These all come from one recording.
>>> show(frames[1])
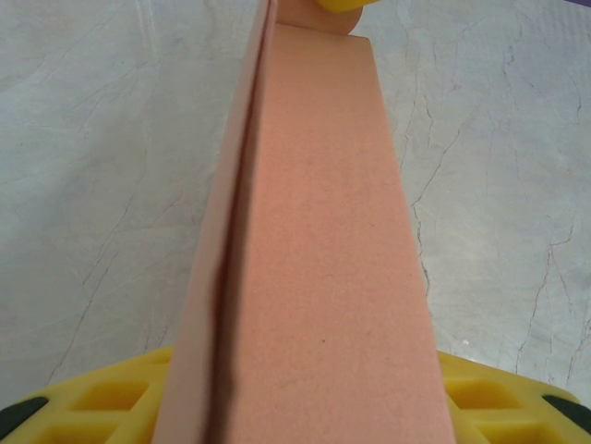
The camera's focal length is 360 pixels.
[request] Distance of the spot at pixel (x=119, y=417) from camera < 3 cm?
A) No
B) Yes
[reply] A
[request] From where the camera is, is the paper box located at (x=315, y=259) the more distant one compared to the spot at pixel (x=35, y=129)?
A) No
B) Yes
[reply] A
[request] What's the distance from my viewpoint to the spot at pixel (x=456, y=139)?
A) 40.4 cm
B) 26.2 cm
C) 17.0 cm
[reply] B
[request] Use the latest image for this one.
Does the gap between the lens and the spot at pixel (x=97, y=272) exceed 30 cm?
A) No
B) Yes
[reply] A
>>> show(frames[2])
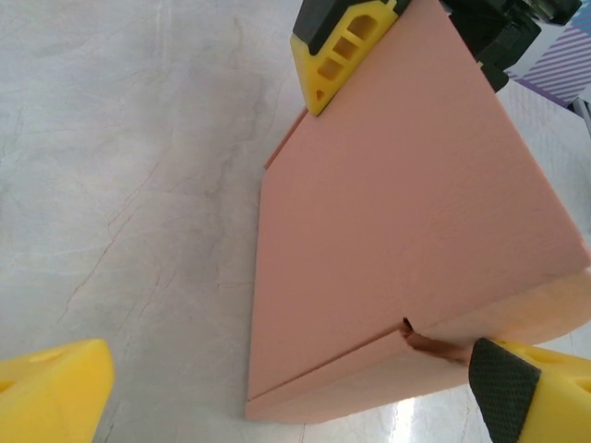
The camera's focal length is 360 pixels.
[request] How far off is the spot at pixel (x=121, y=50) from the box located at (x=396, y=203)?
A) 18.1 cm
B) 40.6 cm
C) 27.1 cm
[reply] C
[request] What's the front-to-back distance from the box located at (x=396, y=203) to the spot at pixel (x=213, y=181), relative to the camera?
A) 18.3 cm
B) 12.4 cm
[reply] B
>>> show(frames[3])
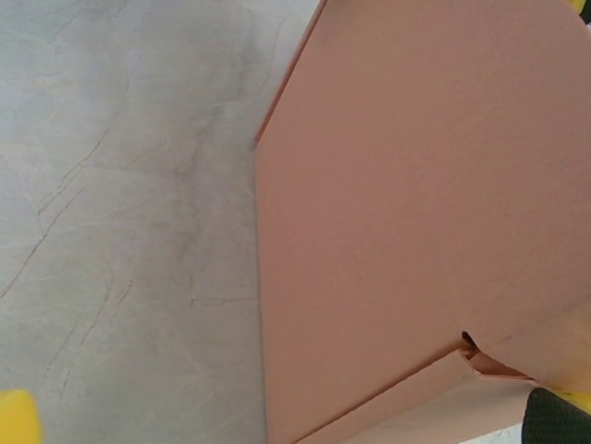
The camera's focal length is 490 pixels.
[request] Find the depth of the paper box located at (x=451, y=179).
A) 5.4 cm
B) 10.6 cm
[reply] B
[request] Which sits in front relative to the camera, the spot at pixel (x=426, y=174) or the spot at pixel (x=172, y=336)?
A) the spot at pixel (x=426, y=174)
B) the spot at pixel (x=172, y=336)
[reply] A
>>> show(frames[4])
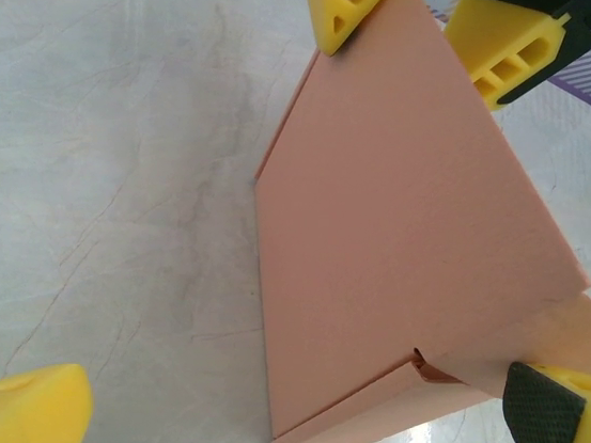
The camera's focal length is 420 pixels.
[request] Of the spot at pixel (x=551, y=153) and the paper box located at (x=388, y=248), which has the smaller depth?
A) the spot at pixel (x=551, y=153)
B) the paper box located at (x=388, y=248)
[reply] B
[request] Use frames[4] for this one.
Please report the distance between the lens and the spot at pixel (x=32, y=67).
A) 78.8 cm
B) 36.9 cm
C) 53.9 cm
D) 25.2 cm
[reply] D
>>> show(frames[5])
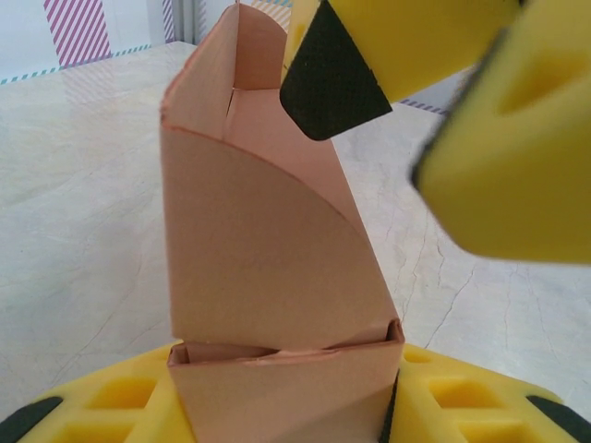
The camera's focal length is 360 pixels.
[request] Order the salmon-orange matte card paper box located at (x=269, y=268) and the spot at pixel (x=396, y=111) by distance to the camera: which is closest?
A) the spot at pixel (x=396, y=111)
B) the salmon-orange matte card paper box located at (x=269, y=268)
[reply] B
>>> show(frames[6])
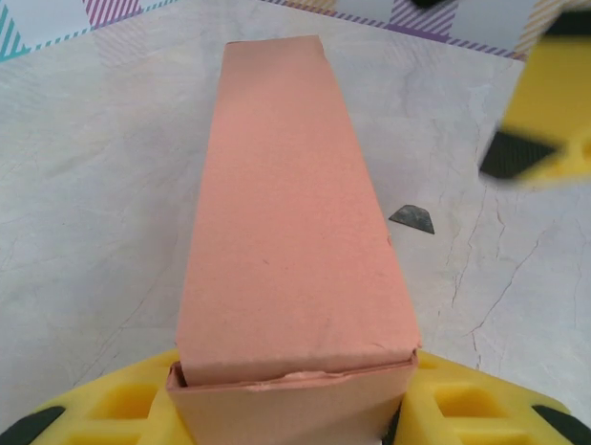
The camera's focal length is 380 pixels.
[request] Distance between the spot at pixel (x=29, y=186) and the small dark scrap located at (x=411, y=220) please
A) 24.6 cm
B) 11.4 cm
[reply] A
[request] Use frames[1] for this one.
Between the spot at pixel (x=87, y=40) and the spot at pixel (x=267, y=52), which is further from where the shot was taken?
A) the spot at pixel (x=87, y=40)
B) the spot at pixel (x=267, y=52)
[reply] A
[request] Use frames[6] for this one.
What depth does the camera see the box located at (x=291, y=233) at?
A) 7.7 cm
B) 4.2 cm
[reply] A
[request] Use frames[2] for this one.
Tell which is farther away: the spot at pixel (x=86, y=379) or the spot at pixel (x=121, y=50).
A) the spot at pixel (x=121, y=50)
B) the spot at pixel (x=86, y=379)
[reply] A
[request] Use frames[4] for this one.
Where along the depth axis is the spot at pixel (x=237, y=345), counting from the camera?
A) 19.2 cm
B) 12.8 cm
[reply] A
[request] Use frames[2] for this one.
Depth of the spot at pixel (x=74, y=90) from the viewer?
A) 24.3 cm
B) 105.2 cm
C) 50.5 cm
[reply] A
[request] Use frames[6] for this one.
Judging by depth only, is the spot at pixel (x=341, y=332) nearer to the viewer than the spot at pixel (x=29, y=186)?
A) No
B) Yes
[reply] B
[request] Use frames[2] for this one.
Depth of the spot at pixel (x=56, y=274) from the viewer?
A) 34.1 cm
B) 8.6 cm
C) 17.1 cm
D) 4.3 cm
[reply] C
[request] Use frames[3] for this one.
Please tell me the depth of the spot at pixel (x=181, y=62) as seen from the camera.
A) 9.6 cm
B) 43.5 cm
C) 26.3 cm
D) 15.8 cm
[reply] C
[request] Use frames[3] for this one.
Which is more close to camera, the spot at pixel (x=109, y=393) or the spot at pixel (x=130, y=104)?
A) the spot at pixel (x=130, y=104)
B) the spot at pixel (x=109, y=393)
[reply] B
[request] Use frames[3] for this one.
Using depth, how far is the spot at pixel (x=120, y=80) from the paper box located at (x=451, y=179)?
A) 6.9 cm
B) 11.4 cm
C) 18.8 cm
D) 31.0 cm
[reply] C
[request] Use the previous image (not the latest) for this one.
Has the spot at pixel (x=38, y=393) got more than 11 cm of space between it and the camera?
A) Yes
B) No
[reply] A
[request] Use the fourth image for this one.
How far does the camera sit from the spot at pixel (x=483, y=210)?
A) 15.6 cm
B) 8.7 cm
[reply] B
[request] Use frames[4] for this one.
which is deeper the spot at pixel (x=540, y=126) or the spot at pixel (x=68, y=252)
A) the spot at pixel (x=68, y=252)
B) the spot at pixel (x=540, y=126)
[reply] B
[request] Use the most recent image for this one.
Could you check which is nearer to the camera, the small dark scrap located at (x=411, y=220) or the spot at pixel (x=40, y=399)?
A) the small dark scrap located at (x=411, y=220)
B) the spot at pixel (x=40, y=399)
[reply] B
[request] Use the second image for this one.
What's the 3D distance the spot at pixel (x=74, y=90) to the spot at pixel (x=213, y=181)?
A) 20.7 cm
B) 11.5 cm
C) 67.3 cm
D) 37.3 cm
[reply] B
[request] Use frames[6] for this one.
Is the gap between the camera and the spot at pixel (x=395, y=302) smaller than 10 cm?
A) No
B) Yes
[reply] B
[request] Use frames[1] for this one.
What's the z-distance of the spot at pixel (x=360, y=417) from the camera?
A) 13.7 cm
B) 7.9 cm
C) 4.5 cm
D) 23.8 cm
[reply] C
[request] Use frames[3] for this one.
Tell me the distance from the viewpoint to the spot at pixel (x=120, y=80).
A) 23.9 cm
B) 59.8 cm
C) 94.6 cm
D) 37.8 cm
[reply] A
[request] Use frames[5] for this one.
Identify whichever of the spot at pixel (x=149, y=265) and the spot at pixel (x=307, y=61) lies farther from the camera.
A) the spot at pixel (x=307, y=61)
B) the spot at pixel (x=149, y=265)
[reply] B
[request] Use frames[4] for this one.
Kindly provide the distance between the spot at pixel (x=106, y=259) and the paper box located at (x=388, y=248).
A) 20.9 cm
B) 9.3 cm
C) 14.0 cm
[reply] C
